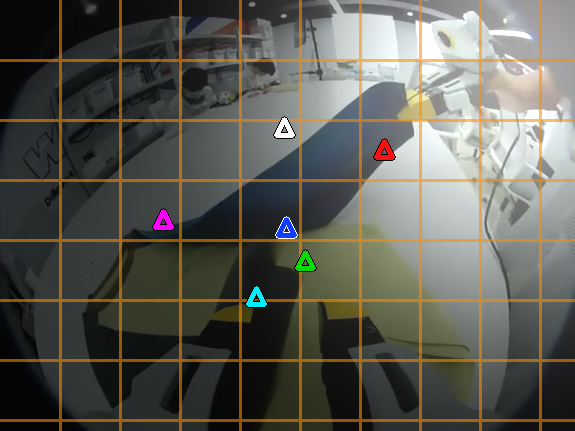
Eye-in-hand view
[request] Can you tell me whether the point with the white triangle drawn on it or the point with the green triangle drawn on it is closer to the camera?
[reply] point with the green triangle drawn on it
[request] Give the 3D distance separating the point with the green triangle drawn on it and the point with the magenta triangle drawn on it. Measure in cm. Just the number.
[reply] 22.4
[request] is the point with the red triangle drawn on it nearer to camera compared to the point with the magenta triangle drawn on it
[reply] yes
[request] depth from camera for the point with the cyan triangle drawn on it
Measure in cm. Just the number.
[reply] 13.1
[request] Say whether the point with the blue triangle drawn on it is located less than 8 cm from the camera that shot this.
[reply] no
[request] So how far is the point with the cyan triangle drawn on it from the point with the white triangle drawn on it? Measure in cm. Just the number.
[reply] 41.9
